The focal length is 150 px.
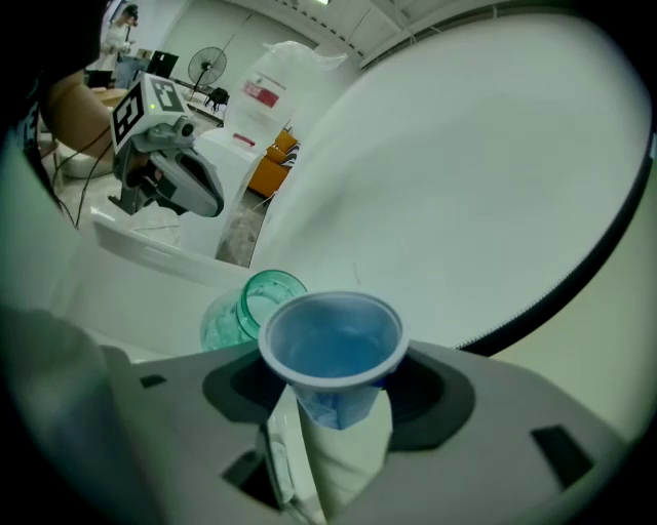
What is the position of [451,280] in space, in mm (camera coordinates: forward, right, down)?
(125, 113, 19)

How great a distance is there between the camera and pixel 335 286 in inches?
10.03

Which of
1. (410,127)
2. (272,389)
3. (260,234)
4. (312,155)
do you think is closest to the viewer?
(272,389)

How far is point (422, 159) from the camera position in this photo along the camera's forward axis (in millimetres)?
201

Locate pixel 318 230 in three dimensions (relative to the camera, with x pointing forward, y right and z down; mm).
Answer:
(384, -34, -76)

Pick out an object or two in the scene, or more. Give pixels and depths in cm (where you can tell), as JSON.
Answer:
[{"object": "blue cup", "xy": [331, 344], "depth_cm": 10.4}, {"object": "green container", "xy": [252, 309]}]

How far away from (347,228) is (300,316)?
0.22m

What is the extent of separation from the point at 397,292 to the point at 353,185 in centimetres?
27.1

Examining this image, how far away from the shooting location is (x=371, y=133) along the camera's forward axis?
1.248 feet

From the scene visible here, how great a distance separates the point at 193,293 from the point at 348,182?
43.4 cm

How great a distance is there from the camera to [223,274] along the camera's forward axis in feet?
1.04

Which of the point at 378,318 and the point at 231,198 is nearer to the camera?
the point at 378,318

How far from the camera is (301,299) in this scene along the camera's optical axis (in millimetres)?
99

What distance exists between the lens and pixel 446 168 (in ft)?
0.54

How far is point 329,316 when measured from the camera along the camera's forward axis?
0.10 meters

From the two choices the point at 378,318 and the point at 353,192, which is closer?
the point at 378,318

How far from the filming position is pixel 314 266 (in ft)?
1.09

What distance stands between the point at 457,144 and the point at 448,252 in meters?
0.17
